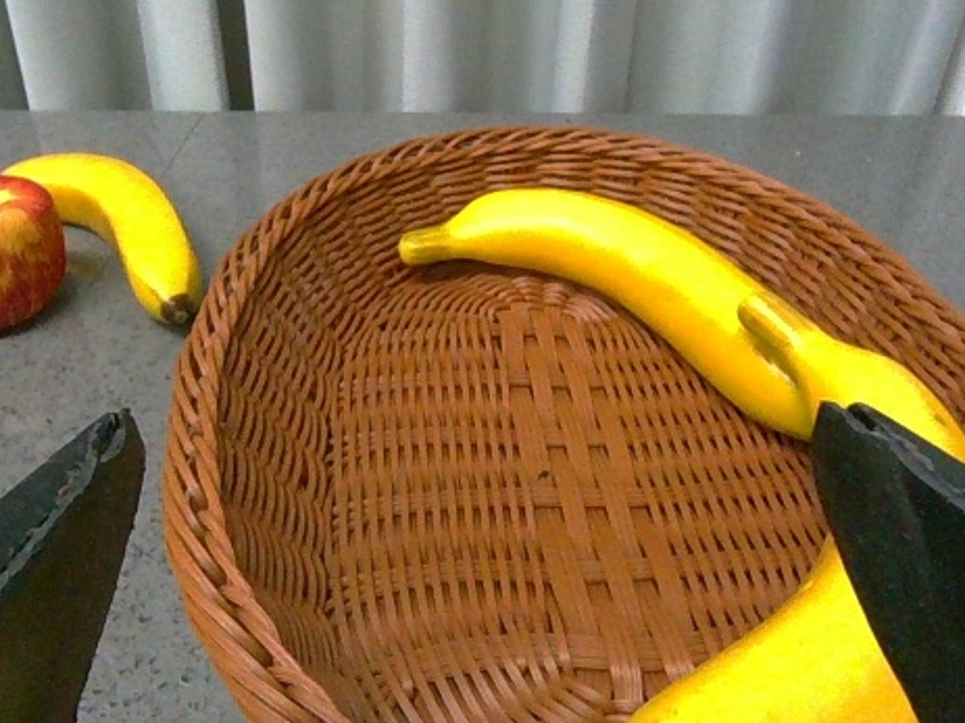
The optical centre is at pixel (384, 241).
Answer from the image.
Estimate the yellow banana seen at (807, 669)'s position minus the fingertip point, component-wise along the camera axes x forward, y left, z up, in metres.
(0.080, -0.085, -0.072)

